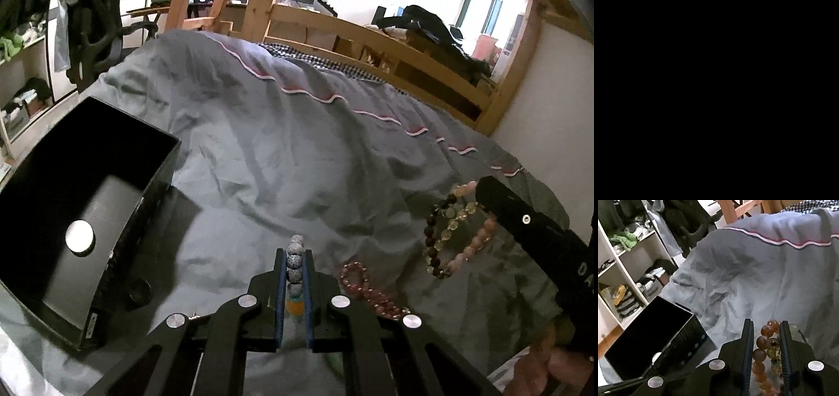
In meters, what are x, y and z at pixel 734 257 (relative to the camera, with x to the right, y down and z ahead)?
(0.035, -0.091, 0.448)

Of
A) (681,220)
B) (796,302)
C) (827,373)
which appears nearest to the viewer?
(827,373)

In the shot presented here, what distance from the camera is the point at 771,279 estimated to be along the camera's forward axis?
387mm

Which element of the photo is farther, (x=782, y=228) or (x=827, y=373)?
(x=782, y=228)

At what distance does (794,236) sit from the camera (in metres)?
0.46

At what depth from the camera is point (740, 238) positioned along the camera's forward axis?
0.47m

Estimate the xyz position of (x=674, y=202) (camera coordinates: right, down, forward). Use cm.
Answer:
(-37.1, -70.9, 140.7)

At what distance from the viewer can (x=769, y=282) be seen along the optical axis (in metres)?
0.38

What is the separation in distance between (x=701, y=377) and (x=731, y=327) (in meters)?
0.27

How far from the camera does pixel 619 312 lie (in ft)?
7.20

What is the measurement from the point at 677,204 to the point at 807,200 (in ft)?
3.32

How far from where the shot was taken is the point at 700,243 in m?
0.49

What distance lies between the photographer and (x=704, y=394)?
2.53 inches

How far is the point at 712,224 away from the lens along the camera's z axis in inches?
59.67

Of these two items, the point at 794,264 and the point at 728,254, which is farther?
the point at 728,254

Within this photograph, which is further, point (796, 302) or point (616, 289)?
point (616, 289)

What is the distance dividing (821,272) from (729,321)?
183 mm

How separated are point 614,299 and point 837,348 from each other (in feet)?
7.59

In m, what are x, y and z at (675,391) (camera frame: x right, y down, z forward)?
(-0.019, 0.037, 0.074)

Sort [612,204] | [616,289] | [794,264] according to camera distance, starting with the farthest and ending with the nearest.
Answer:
[616,289], [612,204], [794,264]

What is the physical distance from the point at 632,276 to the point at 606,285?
40.3 centimetres

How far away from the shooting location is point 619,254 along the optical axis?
2.00 meters

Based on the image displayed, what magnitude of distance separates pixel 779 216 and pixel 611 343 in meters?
2.39
